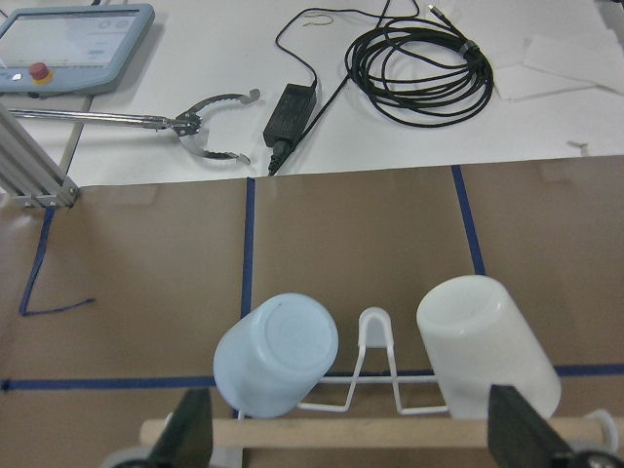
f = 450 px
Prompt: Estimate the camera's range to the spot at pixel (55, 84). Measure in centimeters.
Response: approximately 69.9 cm

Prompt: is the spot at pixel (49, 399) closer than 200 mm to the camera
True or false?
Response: false

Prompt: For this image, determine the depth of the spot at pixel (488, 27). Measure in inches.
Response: approximately 26.9 in

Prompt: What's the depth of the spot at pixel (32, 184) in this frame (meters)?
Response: approximately 0.528 m

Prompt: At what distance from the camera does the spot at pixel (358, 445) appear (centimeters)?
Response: approximately 26.7 cm

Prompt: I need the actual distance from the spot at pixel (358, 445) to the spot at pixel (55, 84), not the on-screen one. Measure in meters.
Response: approximately 0.704 m

